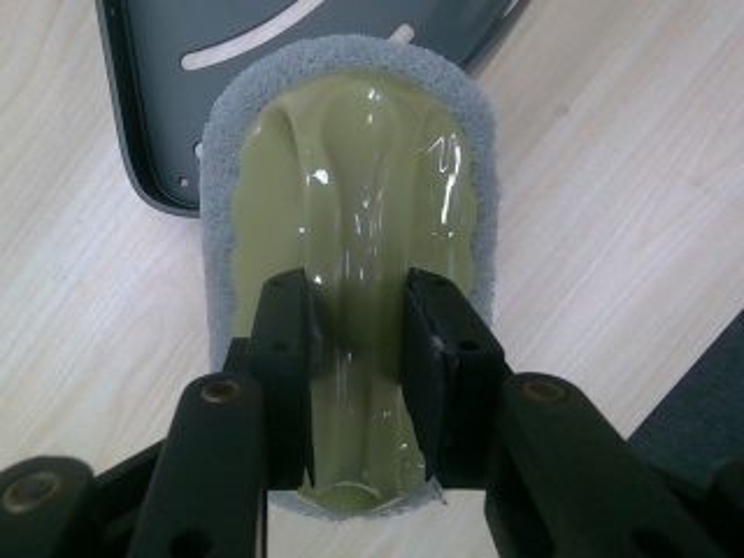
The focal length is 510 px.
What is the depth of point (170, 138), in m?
0.24
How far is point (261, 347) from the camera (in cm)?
7.6
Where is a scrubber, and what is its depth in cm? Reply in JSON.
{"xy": [349, 184], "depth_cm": 9.7}
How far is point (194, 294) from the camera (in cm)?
25.4
